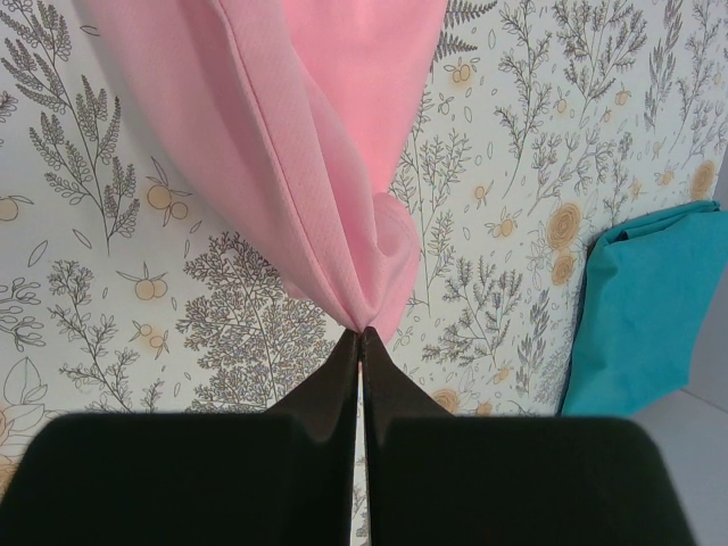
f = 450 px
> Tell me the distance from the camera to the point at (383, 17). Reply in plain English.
Around 22.7 cm.
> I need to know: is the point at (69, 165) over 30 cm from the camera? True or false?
False
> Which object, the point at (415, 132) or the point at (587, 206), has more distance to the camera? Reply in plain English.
The point at (587, 206) is further.
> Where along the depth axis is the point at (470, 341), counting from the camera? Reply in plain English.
35.9 cm.
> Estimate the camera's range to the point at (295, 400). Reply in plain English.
I'd estimate 8.6 cm.
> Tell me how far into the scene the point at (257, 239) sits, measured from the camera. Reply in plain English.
16.6 cm.
